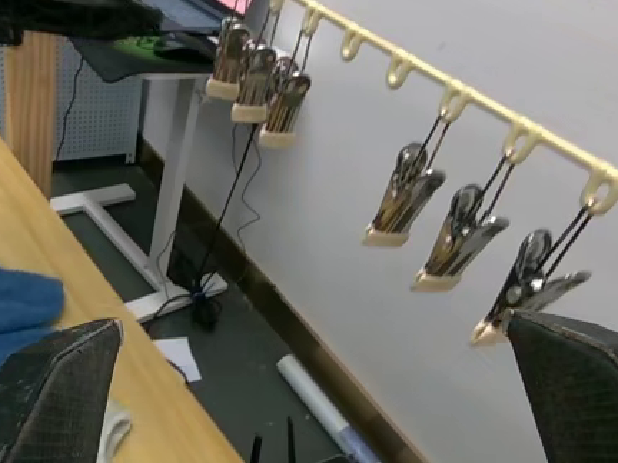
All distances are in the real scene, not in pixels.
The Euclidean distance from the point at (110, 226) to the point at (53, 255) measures 42.1 inches.
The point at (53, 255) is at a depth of 18.1 inches.
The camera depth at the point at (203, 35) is 46.5 inches.
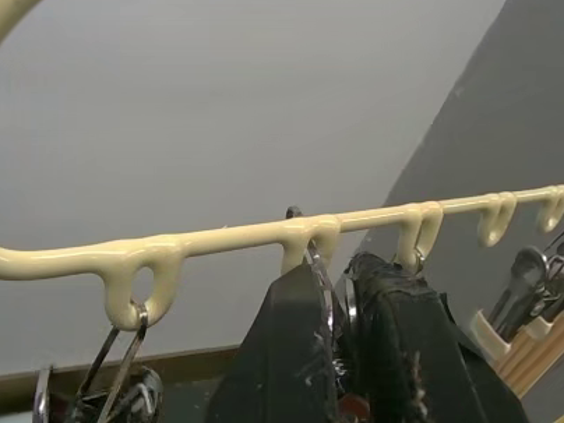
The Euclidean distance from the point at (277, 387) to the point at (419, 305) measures 1.0 inches.
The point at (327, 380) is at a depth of 2.6 inches.
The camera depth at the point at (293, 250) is 4.3 inches.
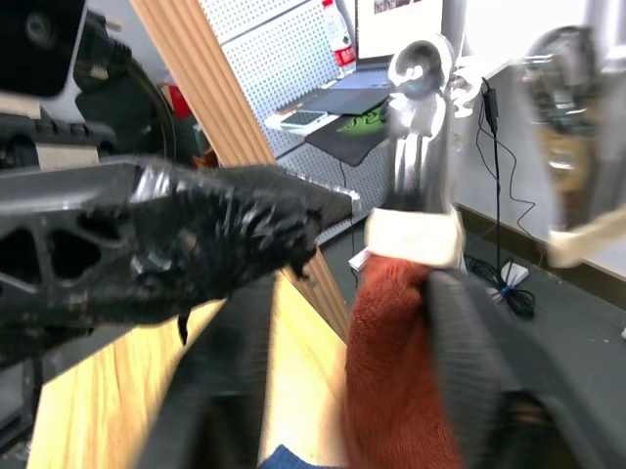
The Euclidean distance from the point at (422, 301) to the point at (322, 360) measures 10.0 inches.
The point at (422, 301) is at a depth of 3.4 inches.
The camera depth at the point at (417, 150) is 3.8 inches.
